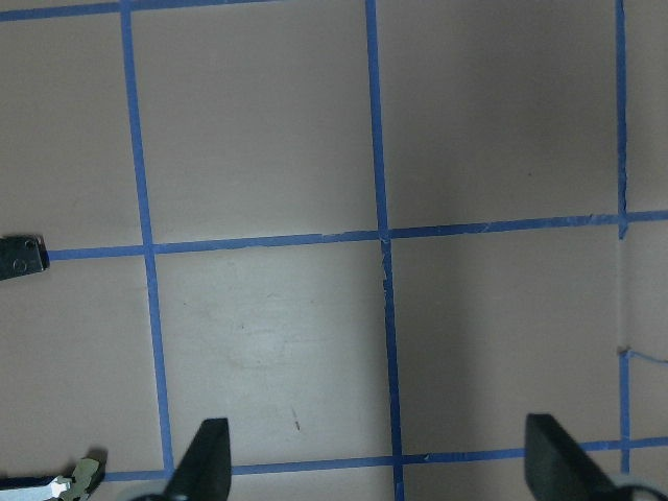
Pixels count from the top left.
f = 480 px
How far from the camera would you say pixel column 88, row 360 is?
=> 503 millimetres
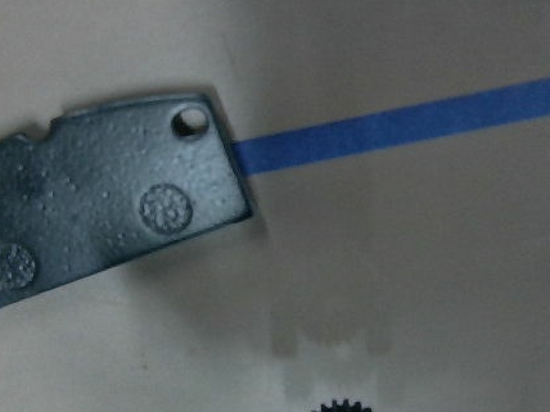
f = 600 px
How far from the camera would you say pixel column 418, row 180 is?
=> 167 millimetres
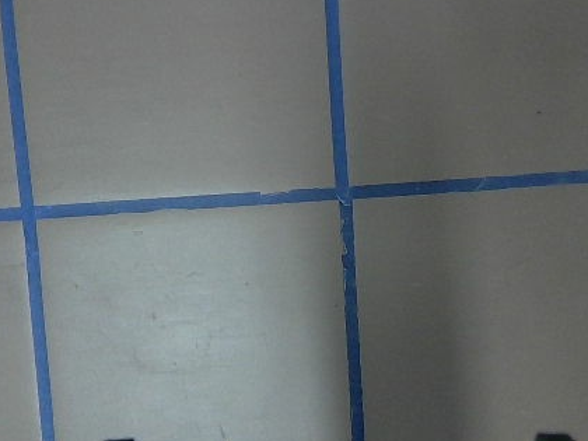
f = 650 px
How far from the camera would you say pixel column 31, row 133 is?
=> 485 millimetres
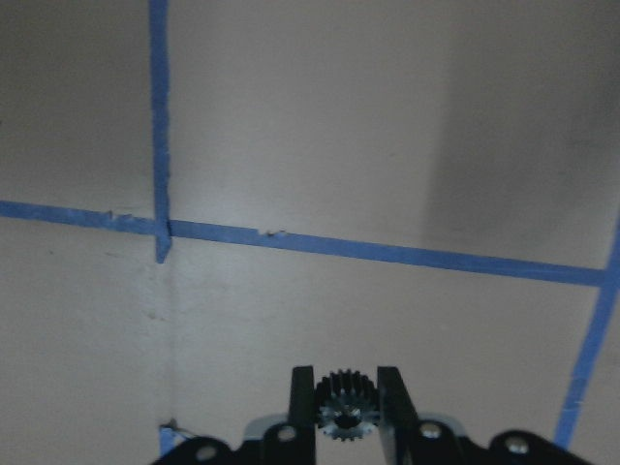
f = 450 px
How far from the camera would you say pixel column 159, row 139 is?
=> 241 millimetres
